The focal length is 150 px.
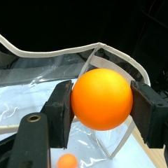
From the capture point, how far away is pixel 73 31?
1.201 metres

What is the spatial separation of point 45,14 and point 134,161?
100.7 centimetres

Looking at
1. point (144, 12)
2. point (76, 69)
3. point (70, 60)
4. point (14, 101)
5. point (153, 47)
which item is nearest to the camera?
point (70, 60)

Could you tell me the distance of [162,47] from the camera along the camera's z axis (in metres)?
1.332

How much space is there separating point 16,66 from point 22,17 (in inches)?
33.56

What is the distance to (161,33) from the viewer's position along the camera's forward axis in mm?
1259

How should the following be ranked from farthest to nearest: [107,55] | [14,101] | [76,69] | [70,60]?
[14,101], [76,69], [107,55], [70,60]

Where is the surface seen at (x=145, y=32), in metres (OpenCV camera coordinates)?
(0.530, -0.445, 1.294)

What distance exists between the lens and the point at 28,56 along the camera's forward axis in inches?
9.38

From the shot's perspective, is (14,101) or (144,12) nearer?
(14,101)

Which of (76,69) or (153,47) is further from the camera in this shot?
(153,47)

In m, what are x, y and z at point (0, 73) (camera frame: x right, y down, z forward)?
(-0.155, -0.019, 0.287)

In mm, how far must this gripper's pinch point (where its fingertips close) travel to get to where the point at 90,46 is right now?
203

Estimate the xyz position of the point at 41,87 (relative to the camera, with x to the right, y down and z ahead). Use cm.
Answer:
(-13.1, 1.0, 46.8)

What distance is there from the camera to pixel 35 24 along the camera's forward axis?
1038mm

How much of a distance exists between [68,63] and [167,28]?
3.201 ft

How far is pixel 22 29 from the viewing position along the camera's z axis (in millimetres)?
1018

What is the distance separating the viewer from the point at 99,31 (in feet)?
4.307

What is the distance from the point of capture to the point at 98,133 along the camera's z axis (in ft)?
1.289

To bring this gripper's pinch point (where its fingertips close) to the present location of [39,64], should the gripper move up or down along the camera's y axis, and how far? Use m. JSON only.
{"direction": "up", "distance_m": 0.042}

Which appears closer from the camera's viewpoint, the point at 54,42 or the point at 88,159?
the point at 88,159

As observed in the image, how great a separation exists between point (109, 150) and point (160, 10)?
121.5cm

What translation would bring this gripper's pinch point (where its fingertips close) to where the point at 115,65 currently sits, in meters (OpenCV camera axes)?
(0.059, -0.049, 0.234)

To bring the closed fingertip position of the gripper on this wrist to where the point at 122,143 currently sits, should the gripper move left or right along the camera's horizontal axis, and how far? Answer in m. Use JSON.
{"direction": "right", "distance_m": 0.069}

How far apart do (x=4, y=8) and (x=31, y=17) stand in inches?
6.13

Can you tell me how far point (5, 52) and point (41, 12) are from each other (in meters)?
0.870

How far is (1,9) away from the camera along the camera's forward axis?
90.0 cm
